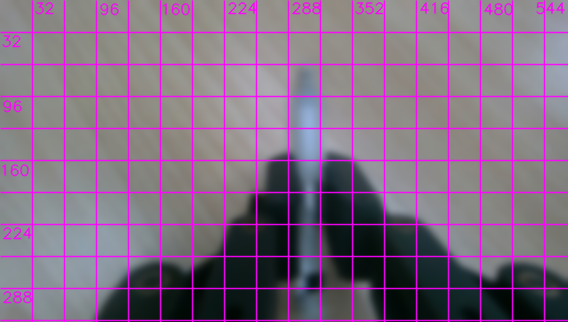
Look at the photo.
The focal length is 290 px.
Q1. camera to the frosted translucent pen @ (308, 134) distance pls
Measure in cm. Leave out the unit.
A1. 10.5

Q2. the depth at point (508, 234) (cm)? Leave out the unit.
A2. 10.7

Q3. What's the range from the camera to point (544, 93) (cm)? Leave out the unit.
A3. 12.4

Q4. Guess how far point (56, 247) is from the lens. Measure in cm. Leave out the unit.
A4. 10.9

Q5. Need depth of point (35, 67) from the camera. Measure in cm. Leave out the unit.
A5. 13.4

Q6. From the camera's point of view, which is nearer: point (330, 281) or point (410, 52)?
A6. point (330, 281)

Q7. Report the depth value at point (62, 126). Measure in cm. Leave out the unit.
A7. 12.5

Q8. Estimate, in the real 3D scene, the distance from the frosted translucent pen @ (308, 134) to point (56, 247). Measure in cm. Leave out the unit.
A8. 10.4

